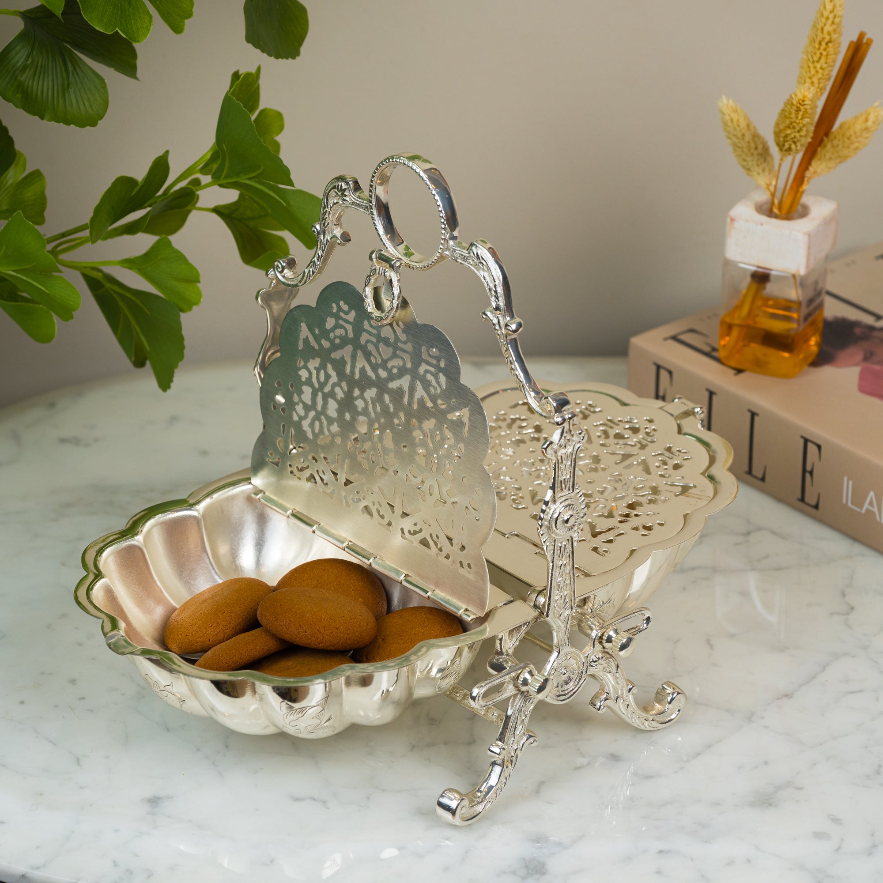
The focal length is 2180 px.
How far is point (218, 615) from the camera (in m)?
0.994
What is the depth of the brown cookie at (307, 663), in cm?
97.2
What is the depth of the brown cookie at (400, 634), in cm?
98.3
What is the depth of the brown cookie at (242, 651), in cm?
96.8
